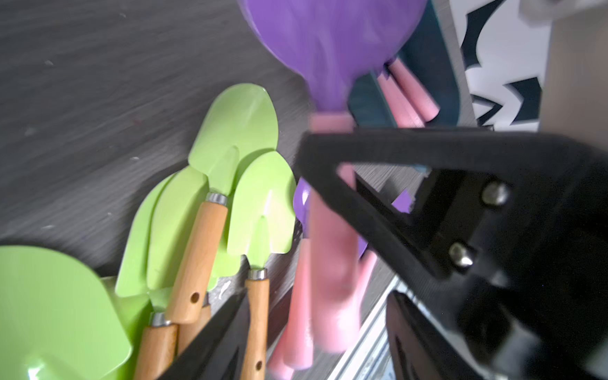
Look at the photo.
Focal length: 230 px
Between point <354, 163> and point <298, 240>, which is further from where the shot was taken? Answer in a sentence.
Measured from the camera, the farther of point <298, 240> and point <354, 163> is point <298, 240>.
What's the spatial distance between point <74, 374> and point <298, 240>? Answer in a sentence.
distance from point <74, 374> to point <298, 240> is roughly 0.178 metres
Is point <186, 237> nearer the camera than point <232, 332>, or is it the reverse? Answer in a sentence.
The nearer to the camera, of point <186, 237> and point <232, 332>, is point <232, 332>.
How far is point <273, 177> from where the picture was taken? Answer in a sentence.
Point <273, 177> is at a depth of 0.231 metres.
